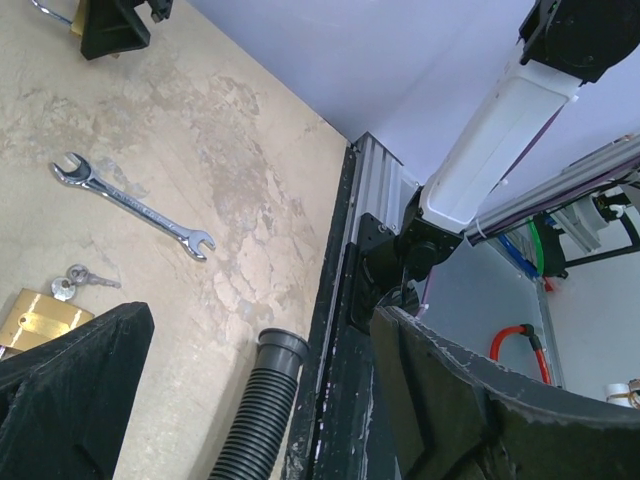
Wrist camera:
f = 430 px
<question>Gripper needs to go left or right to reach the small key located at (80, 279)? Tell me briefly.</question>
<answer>My answer: left.</answer>
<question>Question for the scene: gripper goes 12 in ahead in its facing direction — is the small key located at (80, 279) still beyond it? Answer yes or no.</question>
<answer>no</answer>
